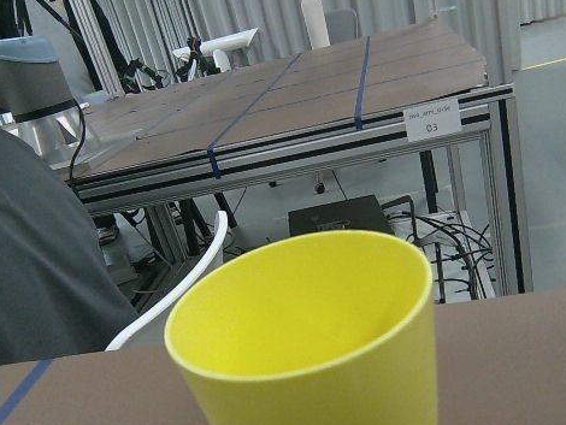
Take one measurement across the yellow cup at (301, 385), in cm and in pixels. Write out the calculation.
Actual size ≈ 6.7 cm
Endpoints: (191, 389), (436, 381)
Size in the image = √((436 - 191)² + (389 - 381)²) = 245 px
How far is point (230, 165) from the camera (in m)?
0.915
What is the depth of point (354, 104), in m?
0.954
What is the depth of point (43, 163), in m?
0.755
